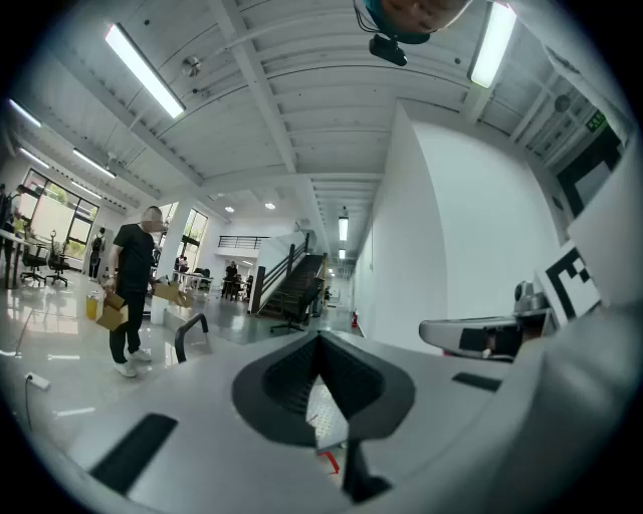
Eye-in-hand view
In the actual world, pixel (363, 190) is how far from pixel (232, 326)? A rough figure will do. Reply in plain English.
Answer:
About 11 feet, straight-line.
What distance is pixel (190, 169) from the camera at? A rough figure will do. Reply in plain English.
Answer:
Close to 6 feet.
If you stretched a string from pixel (414, 202) straight to pixel (190, 169), how long would it be? A rough figure will do. Reply in plain English.
Answer:
Somewhere around 11 feet.
Please estimate how far pixel (336, 129) lies from pixel (383, 338). A rough figure will do. Reply in plain English.
Answer:
Roughly 8 feet.
Camera distance of pixel (383, 338)? A rough figure will do. Reply in plain English.
Answer:
5 feet from the camera.
Compute the depth of pixel (363, 190) in camera coordinates. A rough figure will do. Reply in plain English.
Answer:
Roughly 8 feet.
